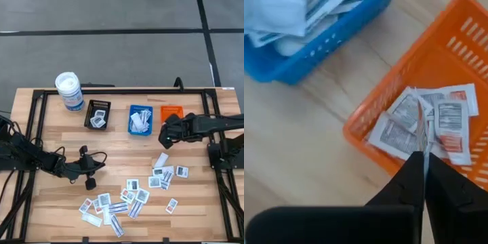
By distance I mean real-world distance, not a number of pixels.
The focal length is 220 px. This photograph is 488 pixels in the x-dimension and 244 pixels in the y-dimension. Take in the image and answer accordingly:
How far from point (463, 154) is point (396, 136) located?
65 millimetres

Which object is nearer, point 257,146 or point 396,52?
point 257,146

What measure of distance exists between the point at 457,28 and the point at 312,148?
170 millimetres

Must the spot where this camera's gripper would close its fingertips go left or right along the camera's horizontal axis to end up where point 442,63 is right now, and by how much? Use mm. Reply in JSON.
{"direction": "right", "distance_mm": 50}

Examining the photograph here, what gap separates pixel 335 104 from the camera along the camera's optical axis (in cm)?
20.3

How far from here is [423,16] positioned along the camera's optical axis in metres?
0.227

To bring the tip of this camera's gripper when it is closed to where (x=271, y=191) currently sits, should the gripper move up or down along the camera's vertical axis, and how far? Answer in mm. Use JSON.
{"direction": "down", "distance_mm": 36}

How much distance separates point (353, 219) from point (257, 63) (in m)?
0.168

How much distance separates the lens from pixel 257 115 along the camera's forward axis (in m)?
0.200

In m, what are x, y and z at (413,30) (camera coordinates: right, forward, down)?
(0.050, 0.223, -0.095)

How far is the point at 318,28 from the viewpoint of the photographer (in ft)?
0.611

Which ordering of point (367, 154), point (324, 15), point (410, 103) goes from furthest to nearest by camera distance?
point (410, 103)
point (324, 15)
point (367, 154)

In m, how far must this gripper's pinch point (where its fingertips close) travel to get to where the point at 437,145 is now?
0.097

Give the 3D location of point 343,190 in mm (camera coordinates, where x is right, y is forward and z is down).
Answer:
(-18, 186, 56)

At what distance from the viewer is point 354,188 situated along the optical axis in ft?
0.610

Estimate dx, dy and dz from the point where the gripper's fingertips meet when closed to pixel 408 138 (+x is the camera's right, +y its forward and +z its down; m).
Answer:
(0.010, 0.090, -0.004)

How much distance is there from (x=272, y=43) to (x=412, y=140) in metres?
0.148

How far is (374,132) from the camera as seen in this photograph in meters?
0.197

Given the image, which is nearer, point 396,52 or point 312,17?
point 312,17

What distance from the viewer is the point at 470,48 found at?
0.664ft

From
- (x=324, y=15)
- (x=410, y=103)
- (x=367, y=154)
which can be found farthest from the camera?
(x=410, y=103)

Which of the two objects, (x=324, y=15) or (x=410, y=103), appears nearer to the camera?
(x=324, y=15)

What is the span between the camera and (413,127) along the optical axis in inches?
7.81

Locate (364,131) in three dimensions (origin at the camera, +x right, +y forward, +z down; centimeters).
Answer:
(-0.1, 19.4, 0.8)

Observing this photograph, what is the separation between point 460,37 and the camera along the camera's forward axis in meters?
0.201

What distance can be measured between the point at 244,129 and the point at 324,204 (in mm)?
90

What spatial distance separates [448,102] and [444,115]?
0.045 feet
